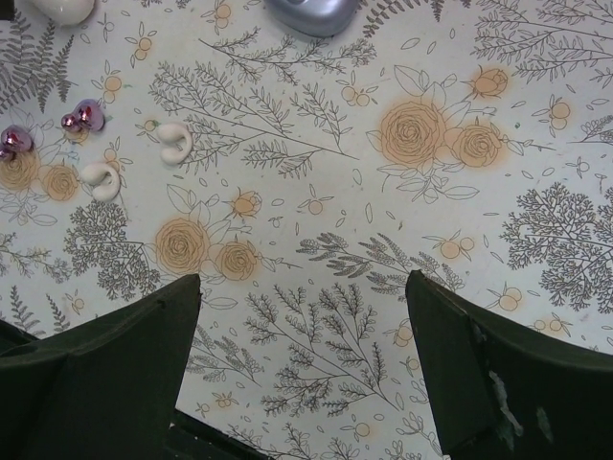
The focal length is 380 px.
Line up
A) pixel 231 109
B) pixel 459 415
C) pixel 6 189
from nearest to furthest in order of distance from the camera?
pixel 459 415, pixel 231 109, pixel 6 189

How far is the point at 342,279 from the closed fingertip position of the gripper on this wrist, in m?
0.100

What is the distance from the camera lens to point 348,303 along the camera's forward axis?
24.5cm

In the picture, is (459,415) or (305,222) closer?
(459,415)

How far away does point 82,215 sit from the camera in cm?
27.3

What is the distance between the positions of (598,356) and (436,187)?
17.7 centimetres

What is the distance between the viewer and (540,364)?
0.065m

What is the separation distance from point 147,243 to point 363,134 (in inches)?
6.59

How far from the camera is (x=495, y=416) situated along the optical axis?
0.080 m

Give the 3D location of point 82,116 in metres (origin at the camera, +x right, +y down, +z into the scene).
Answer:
(-0.154, -0.081, 0.256)

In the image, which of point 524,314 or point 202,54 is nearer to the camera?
point 524,314

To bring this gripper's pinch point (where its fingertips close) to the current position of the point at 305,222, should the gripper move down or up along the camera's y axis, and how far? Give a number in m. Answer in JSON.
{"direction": "up", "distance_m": 0.027}

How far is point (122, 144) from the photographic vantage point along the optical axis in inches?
10.56

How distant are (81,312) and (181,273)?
0.276 feet

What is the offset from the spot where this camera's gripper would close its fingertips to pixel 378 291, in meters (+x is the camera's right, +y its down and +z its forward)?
(0.048, 0.018, 0.093)

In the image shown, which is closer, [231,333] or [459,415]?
[459,415]

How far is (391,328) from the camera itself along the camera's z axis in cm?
24.1

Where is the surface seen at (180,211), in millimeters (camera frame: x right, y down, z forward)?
(-88, -16, 262)

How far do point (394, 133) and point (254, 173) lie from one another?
0.095m

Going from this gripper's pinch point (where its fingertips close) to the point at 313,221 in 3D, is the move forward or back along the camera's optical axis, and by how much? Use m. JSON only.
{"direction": "forward", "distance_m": 0.099}

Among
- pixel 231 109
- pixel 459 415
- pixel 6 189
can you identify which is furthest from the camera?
pixel 6 189

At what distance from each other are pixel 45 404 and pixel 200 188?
209 mm

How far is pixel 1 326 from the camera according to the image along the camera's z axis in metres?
0.287

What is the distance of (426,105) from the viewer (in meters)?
0.237

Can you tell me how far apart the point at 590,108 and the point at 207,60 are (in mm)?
246

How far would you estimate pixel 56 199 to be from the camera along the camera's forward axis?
0.276 metres

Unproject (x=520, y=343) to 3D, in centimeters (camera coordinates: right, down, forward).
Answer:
(4.6, 2.3, 7.9)
